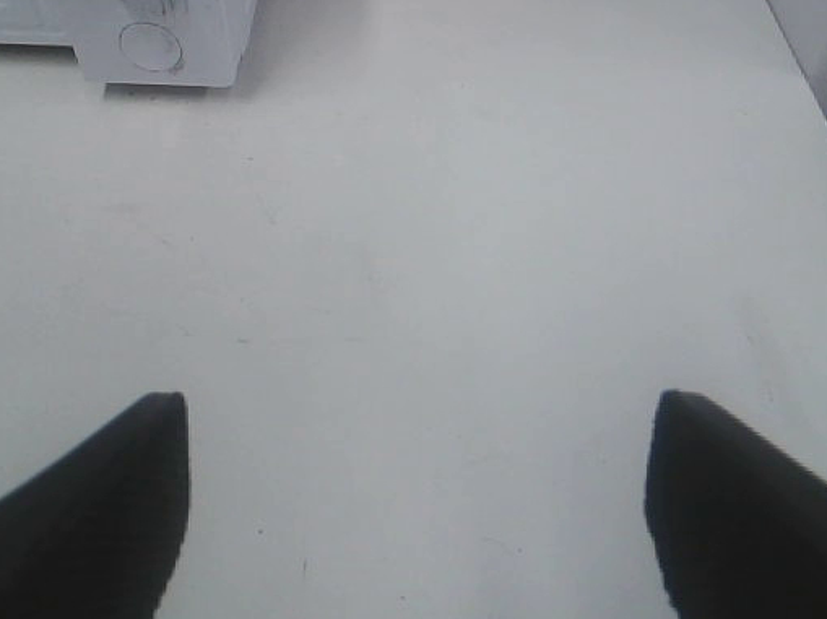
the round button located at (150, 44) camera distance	19 in
